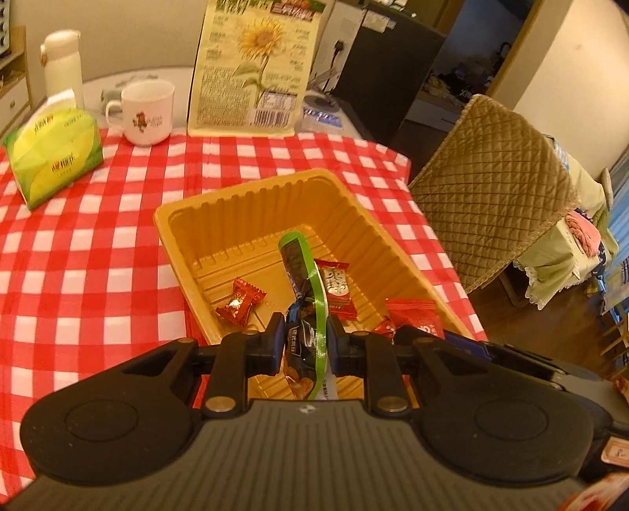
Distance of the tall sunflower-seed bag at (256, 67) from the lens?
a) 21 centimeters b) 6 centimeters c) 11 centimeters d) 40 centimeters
d)
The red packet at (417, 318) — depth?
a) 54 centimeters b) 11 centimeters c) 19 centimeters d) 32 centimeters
c)
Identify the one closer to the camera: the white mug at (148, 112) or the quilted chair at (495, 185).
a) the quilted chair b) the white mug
b)
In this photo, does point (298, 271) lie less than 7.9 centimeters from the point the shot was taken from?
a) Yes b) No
b)
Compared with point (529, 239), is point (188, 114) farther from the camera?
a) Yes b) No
b)
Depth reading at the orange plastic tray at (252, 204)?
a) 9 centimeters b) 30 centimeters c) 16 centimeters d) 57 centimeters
b)
